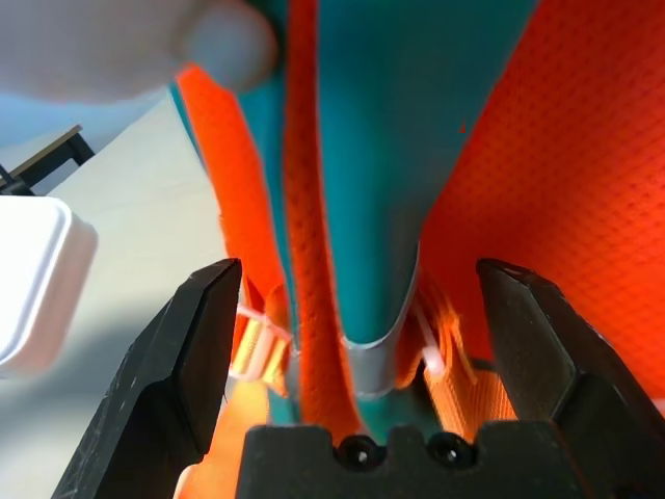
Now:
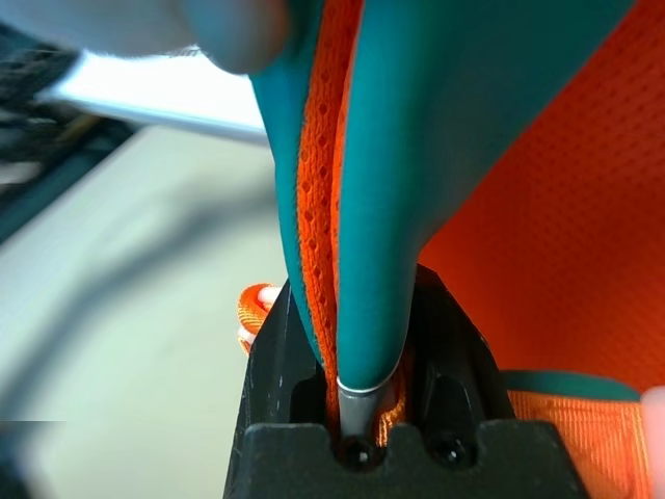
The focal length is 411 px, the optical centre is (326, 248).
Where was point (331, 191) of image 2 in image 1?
moved
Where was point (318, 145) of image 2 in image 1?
moved
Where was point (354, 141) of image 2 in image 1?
moved
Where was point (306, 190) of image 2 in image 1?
moved
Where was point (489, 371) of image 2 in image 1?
on the gripper
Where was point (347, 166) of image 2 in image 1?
moved
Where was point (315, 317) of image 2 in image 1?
moved
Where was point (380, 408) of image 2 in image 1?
moved
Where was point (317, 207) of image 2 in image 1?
moved
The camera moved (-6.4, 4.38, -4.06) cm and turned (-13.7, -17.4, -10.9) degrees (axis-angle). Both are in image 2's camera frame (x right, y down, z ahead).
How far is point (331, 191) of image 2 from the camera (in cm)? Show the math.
Same point in image 1: it moved, so can't triangulate
Depth by eye ≈ 7.0 cm
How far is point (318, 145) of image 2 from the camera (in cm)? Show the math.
Same point in image 1: it moved, so can't triangulate
Depth by eye ≈ 6.7 cm
